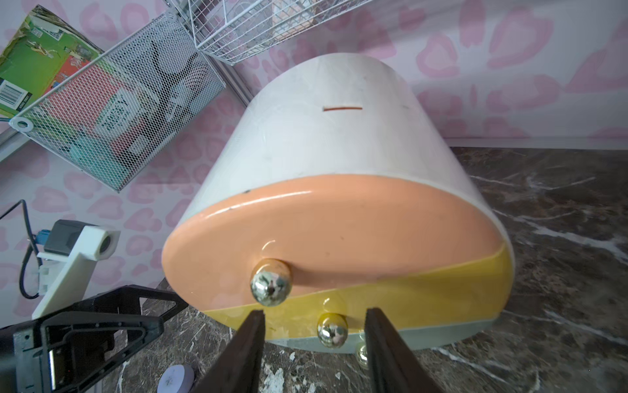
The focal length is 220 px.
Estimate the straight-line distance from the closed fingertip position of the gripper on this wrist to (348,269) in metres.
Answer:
0.027

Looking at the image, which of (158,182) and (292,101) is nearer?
(292,101)

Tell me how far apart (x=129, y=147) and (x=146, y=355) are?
1.337 feet

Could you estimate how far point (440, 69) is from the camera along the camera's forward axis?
13.23 inches

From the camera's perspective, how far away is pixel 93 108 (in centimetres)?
44.4

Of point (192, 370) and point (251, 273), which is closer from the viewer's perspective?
point (251, 273)

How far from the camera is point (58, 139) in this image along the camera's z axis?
404 millimetres

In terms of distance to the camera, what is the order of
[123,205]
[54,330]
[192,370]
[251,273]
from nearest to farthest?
[251,273]
[54,330]
[192,370]
[123,205]

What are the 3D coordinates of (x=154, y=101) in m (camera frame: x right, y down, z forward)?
(-0.357, -0.203, 0.498)

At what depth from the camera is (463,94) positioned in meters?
0.341

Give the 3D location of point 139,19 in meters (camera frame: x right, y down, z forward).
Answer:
(-0.408, -0.391, 0.519)

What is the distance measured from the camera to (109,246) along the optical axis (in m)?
0.243

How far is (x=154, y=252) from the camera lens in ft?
2.061

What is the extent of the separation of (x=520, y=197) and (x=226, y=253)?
0.348 metres

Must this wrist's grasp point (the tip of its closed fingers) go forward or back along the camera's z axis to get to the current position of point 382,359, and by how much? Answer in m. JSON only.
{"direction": "back", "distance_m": 0.021}

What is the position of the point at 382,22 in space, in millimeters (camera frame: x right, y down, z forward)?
(109, -250, 338)

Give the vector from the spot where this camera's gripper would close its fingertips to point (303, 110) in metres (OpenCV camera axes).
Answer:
(-0.005, -0.098, 0.033)

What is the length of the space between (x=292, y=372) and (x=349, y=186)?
309 mm

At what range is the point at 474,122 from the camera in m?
0.362

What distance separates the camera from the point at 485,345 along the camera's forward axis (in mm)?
214

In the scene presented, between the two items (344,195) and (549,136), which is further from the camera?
(549,136)

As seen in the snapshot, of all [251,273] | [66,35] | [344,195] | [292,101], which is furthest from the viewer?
[66,35]

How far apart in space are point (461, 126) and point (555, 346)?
30.3 centimetres

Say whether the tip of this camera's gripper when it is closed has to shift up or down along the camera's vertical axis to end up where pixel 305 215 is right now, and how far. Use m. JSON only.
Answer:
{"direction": "up", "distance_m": 0.044}

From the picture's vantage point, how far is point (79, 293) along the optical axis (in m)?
0.221

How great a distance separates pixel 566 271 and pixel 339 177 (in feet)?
0.941

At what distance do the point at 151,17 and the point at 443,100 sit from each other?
68.1 centimetres
